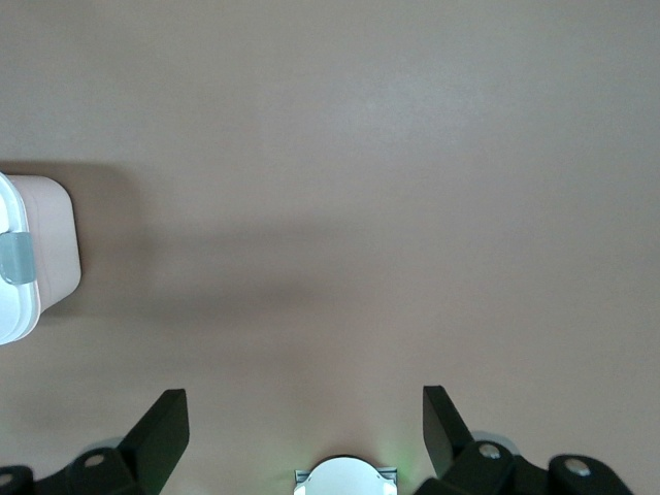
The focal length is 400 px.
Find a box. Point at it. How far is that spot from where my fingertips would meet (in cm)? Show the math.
Where the fingertips would meet: at (306, 394), depth ≈ 16.4 cm
Box: at (46, 248), depth ≈ 54.6 cm
Ahead = object depth − fingertip depth = 54.6 − 16.4 = 38.2 cm
Right of the fingertips ≈ -38.3 cm
Down from the fingertips ≈ -6.1 cm
Total distance = √(ahead² + right² + down²) = √(38.2² + (-38.3)² + (-6.1)²) = 54.4 cm
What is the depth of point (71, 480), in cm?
9.7
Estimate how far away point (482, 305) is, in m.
0.648
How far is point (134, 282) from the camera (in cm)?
65.8
